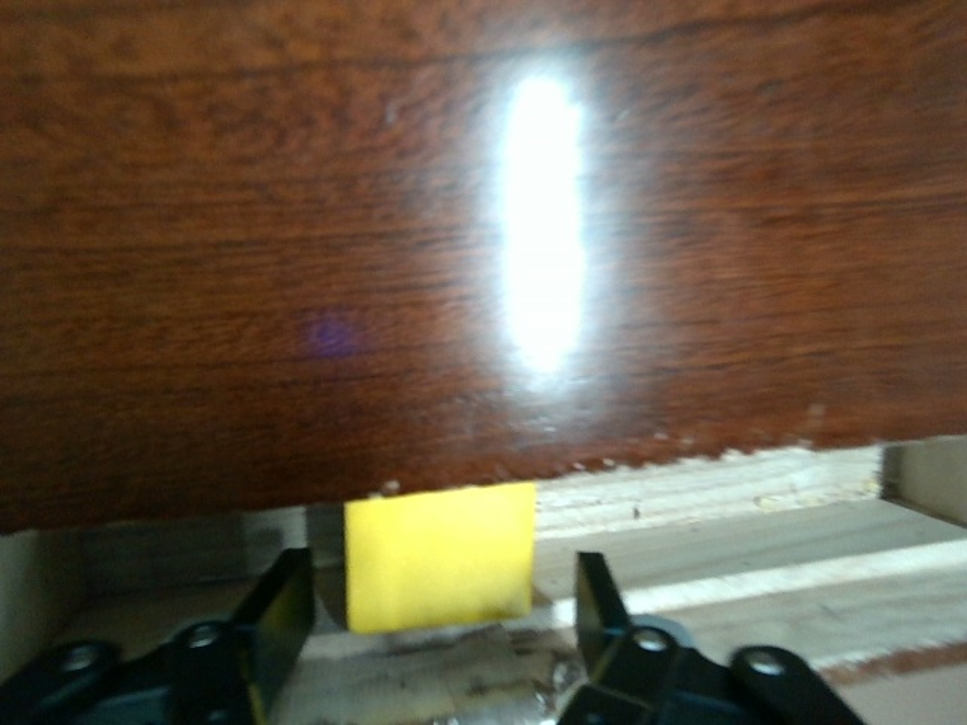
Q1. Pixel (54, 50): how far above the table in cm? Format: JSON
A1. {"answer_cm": 0.0}

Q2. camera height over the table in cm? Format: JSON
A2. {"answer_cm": 10.7}

